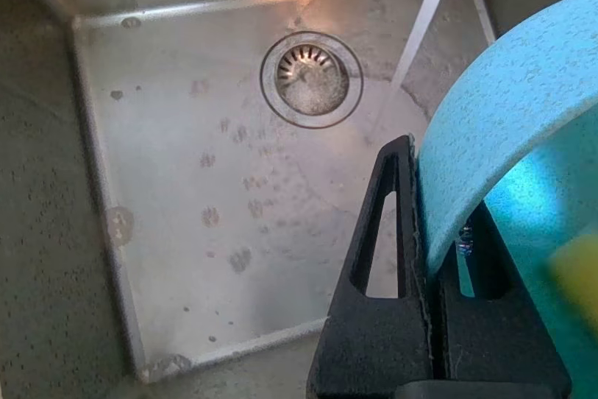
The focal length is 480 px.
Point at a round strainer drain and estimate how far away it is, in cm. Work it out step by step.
Position in the image: (310, 72)
Opposite edges: (260, 79), (361, 79)
Apparent size = 361 - 260 = 101 px
Real size: about 11.2 cm
Depth = focal length * real size / apparent size = 480 * 11.2 / 101 = 53.2 cm
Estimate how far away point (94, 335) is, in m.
0.38
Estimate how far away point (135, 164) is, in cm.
47.3
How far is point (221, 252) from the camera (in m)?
0.48
